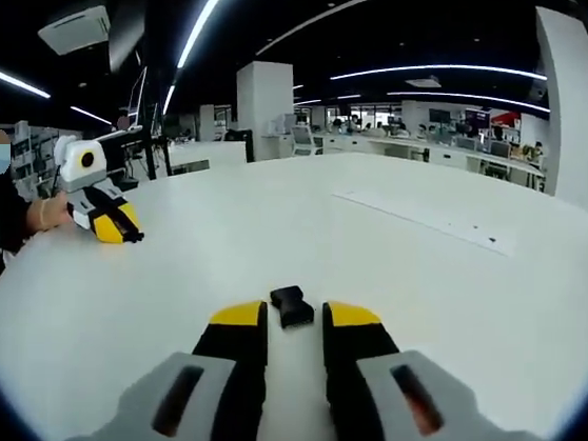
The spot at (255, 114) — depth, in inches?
180.4 in
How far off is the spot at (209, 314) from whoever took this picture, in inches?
5.1 in
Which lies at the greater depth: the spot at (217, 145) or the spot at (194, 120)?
the spot at (194, 120)
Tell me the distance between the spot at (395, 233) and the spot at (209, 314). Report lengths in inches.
7.8 in
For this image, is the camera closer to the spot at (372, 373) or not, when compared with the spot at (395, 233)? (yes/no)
yes
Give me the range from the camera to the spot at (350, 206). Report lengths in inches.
12.0 in
